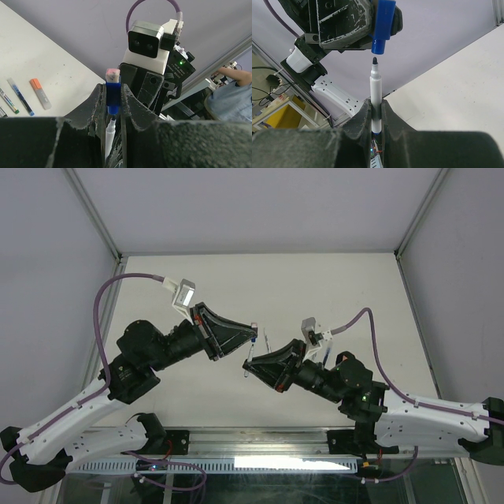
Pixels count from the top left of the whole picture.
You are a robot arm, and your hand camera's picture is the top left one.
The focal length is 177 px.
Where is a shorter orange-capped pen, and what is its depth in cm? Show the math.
Position in the image: (40, 93)
Opposite edges: (32, 79), (48, 108)
Size in the image = sqrt((48 - 32)**2 + (108 - 79)**2) = 33 px
Physical size ~ 11.3 cm
Depth = focal length * physical size / size in the image = 177 * 11.3 / 33 = 60.6 cm
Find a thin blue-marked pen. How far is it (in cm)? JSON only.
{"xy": [21, 97], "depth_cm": 52.6}
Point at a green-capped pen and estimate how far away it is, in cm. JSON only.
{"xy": [3, 94], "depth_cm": 49.6}
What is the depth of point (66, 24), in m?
0.794
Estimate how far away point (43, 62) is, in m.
0.680
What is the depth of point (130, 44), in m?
0.237
